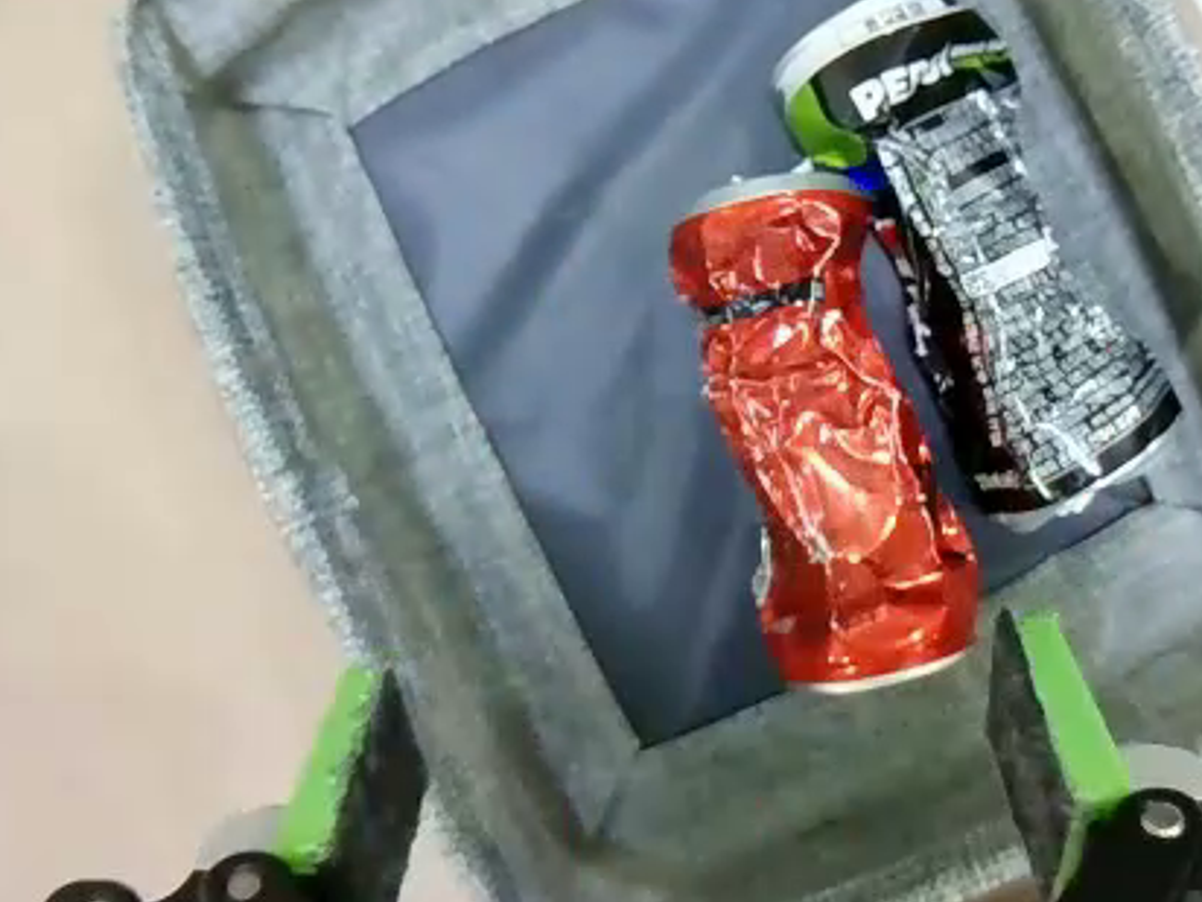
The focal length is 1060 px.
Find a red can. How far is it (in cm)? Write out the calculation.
Position in the image: (873, 573)
Endpoints: (762, 180), (891, 681)
Size in pixels = √((891 − 762)² + (681 − 180)²) = 517 px
Physical size ≈ 12.3 cm
Depth = focal length × physical size / size in pixels = 1060 × 12.3 / 517 = 25.2 cm
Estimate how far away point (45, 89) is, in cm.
32.5
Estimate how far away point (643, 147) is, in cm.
29.4
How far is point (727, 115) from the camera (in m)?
0.292
